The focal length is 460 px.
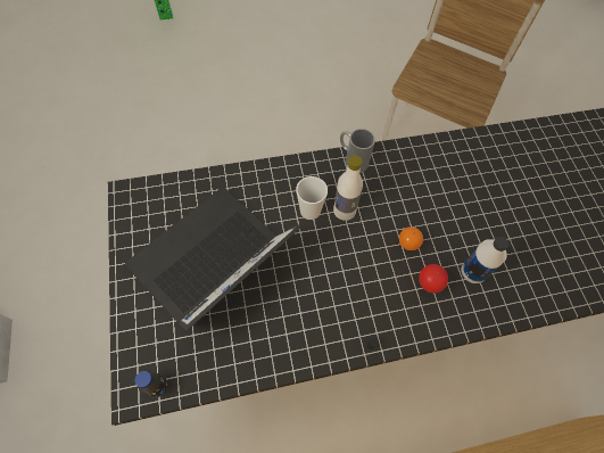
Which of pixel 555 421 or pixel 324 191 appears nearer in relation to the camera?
pixel 324 191

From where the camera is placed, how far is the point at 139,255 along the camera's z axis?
113.7 centimetres

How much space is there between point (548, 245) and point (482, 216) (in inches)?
7.18

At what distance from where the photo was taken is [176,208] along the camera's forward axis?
1.208m

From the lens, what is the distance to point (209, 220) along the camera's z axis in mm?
1182

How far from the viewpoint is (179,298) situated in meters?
1.090

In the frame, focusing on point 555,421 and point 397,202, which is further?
point 555,421

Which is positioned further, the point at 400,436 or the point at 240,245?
the point at 400,436

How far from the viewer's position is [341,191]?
1088 millimetres

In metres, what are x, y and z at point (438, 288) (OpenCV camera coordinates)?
(0.321, 0.146, 1.074)

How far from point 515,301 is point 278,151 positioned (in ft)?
5.199

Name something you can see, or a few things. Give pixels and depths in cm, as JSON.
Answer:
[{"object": "laptop", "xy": [205, 256], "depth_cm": 113.7}, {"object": "bottle", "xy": [151, 384], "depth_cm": 93.0}, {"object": "cup", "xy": [311, 194], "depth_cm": 119.0}]

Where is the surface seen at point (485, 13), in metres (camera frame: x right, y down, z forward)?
(0.795, -0.926, 1.939)

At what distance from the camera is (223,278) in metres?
1.115

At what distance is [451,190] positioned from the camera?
49.17 inches

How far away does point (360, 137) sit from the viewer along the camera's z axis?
4.023 feet

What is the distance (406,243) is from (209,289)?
1.599ft

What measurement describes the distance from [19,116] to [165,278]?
6.381ft
